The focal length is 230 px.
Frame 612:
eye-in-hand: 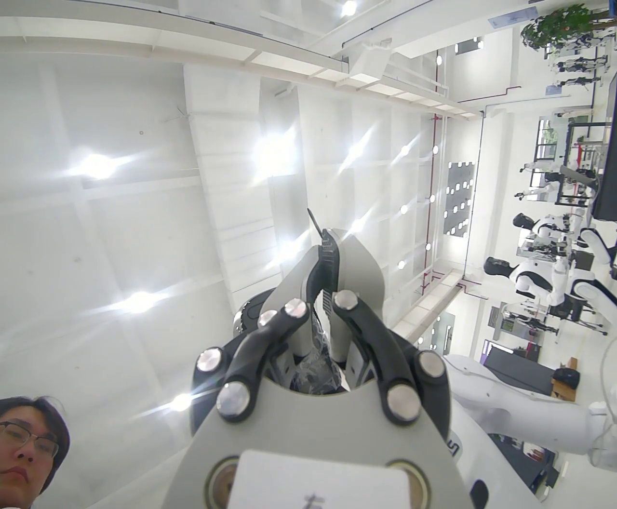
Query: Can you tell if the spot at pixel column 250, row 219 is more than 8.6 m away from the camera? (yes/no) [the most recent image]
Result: No.
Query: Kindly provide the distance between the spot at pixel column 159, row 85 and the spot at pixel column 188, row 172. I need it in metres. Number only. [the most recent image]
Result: 1.47
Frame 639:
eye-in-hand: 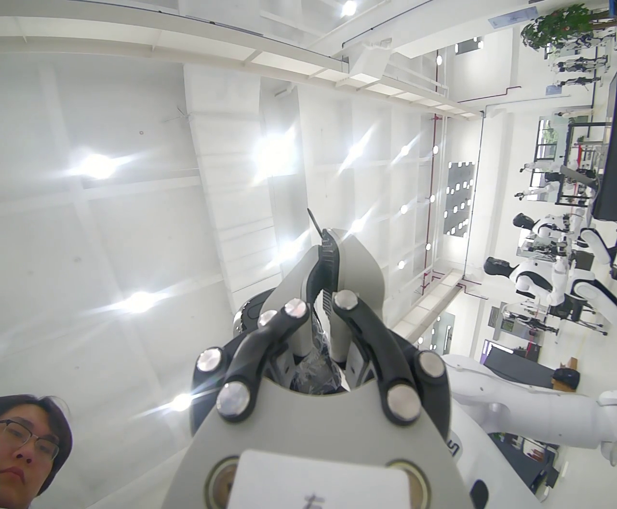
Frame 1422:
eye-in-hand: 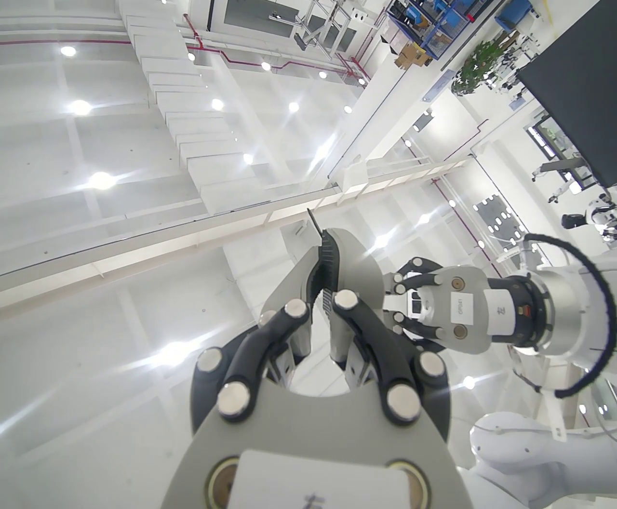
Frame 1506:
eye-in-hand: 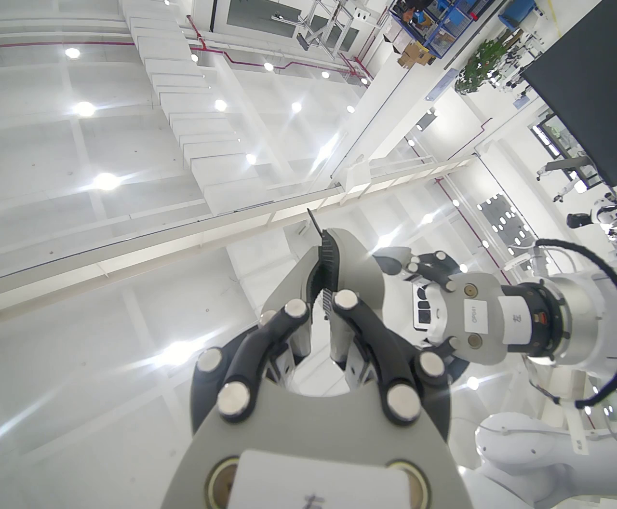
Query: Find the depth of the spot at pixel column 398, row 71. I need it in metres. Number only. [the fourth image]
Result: 5.24
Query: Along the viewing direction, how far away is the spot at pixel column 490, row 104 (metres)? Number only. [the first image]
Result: 8.55
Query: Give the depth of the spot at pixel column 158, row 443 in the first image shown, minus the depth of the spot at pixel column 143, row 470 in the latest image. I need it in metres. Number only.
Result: 0.92
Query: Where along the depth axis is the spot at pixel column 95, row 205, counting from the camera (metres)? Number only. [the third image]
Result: 4.29
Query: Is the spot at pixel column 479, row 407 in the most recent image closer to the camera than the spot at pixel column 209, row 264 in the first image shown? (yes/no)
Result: No.
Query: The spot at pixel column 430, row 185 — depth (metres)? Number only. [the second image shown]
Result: 9.99
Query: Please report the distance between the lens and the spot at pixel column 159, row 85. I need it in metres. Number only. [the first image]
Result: 3.65
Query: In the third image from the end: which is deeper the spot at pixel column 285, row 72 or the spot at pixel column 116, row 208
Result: spot at pixel column 285, row 72
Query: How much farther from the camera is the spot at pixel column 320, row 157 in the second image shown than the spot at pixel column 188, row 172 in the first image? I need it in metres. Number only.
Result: 1.71
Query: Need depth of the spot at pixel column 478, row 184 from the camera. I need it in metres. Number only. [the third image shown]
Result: 9.87
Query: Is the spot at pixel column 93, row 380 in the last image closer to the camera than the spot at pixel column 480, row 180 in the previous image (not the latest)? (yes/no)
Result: Yes.
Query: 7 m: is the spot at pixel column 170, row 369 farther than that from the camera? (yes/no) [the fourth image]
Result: No.
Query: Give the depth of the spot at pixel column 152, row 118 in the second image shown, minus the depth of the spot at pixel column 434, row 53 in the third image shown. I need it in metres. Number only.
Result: -0.81
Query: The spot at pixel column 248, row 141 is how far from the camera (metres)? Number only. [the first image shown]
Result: 4.45
